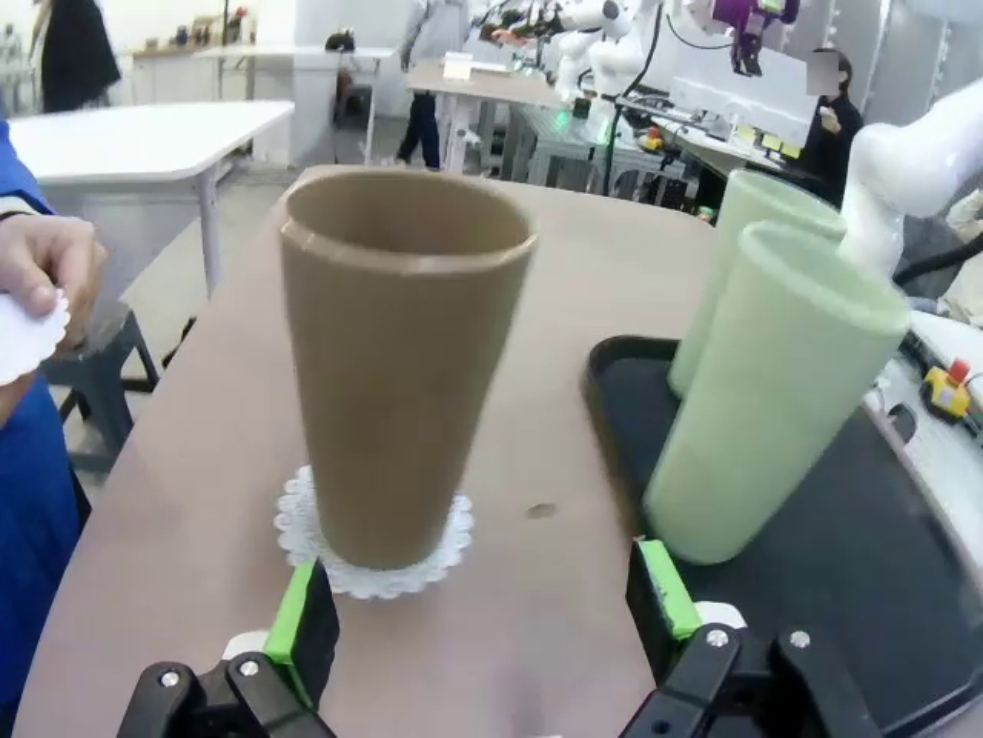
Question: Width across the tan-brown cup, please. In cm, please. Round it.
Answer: 7 cm

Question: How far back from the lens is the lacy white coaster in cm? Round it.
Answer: 24 cm

